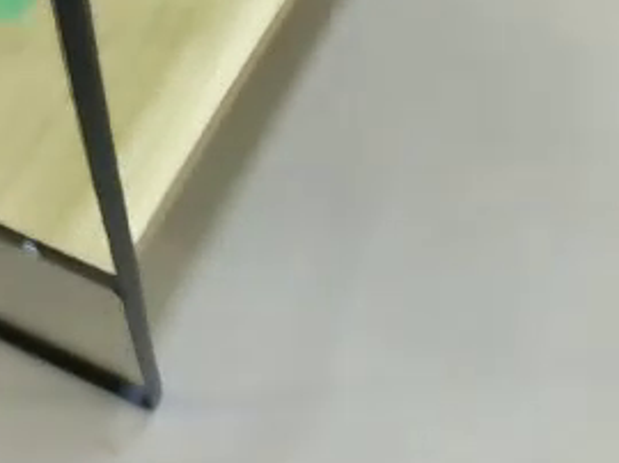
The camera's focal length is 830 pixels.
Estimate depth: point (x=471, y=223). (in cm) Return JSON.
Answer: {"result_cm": 49.1}
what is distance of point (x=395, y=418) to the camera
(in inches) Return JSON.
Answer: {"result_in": 16.9}
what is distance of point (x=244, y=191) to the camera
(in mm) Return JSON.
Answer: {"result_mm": 483}
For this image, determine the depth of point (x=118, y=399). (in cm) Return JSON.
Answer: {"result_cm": 41.5}
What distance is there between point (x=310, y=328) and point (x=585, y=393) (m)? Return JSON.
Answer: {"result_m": 0.162}
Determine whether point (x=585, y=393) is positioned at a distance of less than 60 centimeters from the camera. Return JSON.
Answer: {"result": true}
